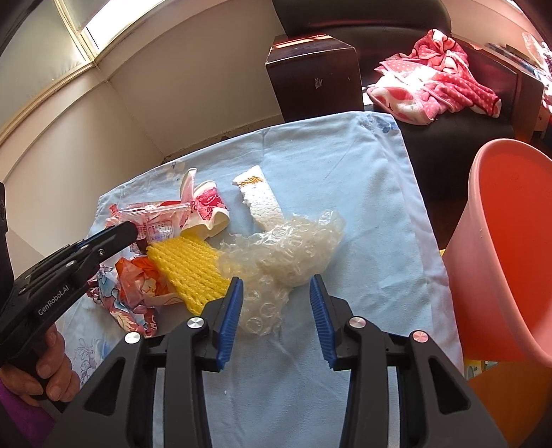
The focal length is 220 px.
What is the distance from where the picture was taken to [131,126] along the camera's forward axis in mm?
1008

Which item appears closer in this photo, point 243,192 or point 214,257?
point 214,257

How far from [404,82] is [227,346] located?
0.73m

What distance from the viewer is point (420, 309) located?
0.11 m

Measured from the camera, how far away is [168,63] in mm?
797

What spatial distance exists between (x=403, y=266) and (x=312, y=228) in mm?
70

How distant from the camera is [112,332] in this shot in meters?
0.18

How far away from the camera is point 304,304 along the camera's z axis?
148 millimetres

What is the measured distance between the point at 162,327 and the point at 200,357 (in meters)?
0.15

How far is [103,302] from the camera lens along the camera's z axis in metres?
0.14

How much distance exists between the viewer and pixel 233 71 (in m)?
0.90

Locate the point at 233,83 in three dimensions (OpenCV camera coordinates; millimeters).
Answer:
(-222, -745, 962)

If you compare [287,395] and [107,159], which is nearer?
[287,395]

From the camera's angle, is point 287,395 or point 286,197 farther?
point 286,197

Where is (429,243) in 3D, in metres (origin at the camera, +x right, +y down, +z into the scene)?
(0.122, 0.015, 0.142)

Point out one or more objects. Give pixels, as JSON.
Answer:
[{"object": "pink bin", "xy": [515, 240]}, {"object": "yellow foam net", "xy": [190, 264]}]

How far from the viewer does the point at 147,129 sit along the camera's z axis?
1.11m

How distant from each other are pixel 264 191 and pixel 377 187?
0.10 m
